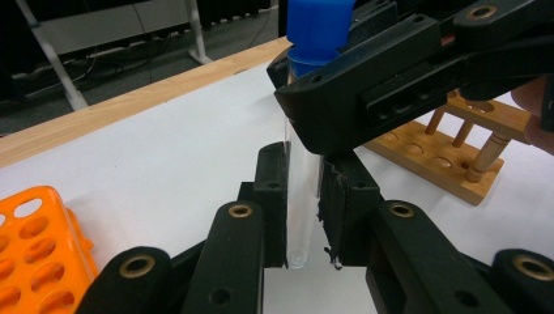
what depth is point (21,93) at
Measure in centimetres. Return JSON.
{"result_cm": 126.6}
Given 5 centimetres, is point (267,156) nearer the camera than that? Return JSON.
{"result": false}
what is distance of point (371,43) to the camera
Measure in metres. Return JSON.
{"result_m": 0.069}
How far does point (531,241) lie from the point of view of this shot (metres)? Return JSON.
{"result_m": 0.242}
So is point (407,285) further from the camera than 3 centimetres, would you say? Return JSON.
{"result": true}
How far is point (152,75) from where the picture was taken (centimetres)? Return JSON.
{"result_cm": 172.0}
